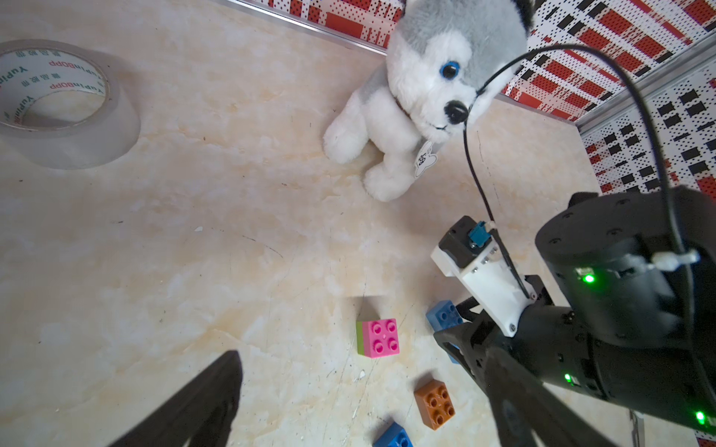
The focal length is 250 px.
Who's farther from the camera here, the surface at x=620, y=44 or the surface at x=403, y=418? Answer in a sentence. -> From the camera's viewpoint, the farther of the surface at x=620, y=44 and the surface at x=403, y=418 is the surface at x=620, y=44.
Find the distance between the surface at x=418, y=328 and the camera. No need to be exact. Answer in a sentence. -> The z-distance from the camera to the surface at x=418, y=328 is 31 cm.
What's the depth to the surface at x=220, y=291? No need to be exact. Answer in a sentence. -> From the lens, the surface at x=220, y=291 is about 25 cm away.
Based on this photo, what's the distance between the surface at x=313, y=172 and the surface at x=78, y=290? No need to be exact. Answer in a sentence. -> The distance of the surface at x=313, y=172 from the surface at x=78, y=290 is about 24 cm.
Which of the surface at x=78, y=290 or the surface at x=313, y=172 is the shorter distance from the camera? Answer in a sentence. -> The surface at x=78, y=290 and the surface at x=313, y=172 differ in depth, and the closer of them is the surface at x=78, y=290.
